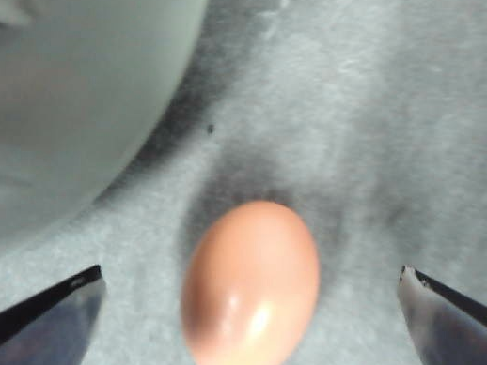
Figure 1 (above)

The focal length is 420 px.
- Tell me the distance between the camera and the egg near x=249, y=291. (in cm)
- The egg near x=249, y=291 appears at a camera distance of 12.4 cm.
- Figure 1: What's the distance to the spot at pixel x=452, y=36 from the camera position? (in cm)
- From where the picture was taken, the spot at pixel x=452, y=36 is about 15.5 cm away.
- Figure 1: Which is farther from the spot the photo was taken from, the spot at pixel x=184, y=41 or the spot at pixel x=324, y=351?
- Of the spot at pixel x=184, y=41 and the spot at pixel x=324, y=351, the more distant from the viewpoint is the spot at pixel x=324, y=351.
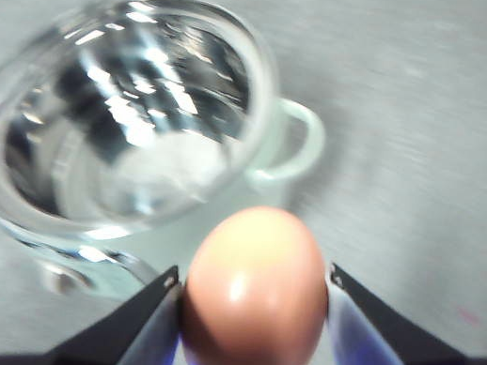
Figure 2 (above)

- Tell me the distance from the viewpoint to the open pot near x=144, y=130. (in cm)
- In camera coordinates, the open pot near x=144, y=130 has a depth of 44.9 cm.
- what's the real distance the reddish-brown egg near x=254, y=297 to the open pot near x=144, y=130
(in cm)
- Taking depth into account, the reddish-brown egg near x=254, y=297 and the open pot near x=144, y=130 are 37.0 cm apart.
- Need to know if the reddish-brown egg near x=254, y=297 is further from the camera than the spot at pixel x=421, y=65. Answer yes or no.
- No.
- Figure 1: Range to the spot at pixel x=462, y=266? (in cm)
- From where the picture was taken, the spot at pixel x=462, y=266 is about 14.9 cm away.
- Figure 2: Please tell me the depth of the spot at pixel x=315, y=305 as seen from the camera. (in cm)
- Along the camera's viewing axis, the spot at pixel x=315, y=305 is 11.2 cm out.
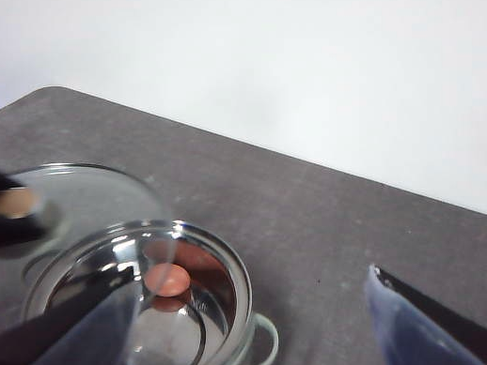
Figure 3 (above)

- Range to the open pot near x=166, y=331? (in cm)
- The open pot near x=166, y=331 has a depth from the camera of 53.0 cm.
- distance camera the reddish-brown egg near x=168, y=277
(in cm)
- Along the camera's viewing axis, the reddish-brown egg near x=168, y=277 is 55.5 cm out.
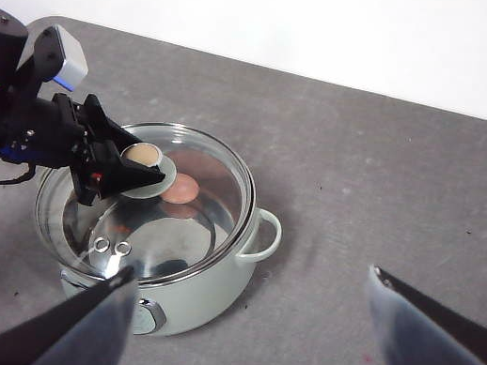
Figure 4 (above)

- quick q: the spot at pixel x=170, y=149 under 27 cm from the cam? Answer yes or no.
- No.
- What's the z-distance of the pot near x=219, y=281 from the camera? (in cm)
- The depth at the pot near x=219, y=281 is 45.3 cm.
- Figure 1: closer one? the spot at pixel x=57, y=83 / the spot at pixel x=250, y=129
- The nearer to the camera, of the spot at pixel x=57, y=83 and the spot at pixel x=250, y=129, is the spot at pixel x=57, y=83.
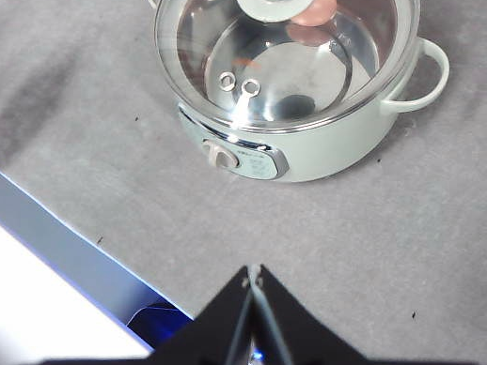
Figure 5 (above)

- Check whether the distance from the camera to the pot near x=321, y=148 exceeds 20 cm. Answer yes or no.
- Yes.
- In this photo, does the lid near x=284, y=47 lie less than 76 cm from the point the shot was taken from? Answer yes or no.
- Yes.
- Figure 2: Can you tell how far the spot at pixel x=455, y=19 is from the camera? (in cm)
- The distance from the camera to the spot at pixel x=455, y=19 is 51.0 cm.
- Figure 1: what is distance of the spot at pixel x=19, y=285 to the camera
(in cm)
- The camera's distance to the spot at pixel x=19, y=285 comes out to 17.7 cm.
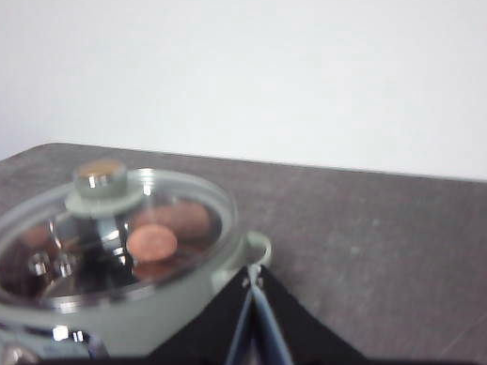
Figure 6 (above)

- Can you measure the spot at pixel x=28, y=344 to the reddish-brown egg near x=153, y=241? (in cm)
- The spot at pixel x=28, y=344 and the reddish-brown egg near x=153, y=241 sit about 20.5 cm from each other.
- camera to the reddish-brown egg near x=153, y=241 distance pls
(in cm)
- The reddish-brown egg near x=153, y=241 is at a depth of 50.0 cm.
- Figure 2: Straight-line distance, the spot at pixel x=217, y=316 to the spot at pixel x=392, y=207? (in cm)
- The distance from the spot at pixel x=217, y=316 to the spot at pixel x=392, y=207 is 32.1 cm.
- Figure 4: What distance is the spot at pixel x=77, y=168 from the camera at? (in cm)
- The spot at pixel x=77, y=168 appears at a camera distance of 43.6 cm.
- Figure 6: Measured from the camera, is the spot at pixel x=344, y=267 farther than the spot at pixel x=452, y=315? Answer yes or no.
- Yes.
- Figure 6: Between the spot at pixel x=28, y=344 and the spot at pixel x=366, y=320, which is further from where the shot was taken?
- Of the spot at pixel x=366, y=320 and the spot at pixel x=28, y=344, the one sitting further away is the spot at pixel x=366, y=320.
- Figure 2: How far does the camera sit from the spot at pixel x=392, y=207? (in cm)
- The camera is separated from the spot at pixel x=392, y=207 by 39.2 cm.
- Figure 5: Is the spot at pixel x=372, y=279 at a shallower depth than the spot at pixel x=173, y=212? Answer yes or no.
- Yes.
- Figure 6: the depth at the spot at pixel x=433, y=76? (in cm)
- The spot at pixel x=433, y=76 sits 70.6 cm from the camera.
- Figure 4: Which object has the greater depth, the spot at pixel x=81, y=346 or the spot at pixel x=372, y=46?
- Of the spot at pixel x=81, y=346 and the spot at pixel x=372, y=46, the one sitting further away is the spot at pixel x=372, y=46.
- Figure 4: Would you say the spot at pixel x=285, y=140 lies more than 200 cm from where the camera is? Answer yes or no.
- No.
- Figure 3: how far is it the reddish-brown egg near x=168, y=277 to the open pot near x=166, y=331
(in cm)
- The reddish-brown egg near x=168, y=277 and the open pot near x=166, y=331 are 6.8 cm apart.
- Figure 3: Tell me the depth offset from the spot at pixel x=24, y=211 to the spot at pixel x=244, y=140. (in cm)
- Taking the spot at pixel x=24, y=211 as the reference, the spot at pixel x=244, y=140 is farther away by 62.0 cm.
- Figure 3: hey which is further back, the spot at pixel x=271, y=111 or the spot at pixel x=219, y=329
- Of the spot at pixel x=271, y=111 and the spot at pixel x=219, y=329, the more distant from the viewpoint is the spot at pixel x=271, y=111.
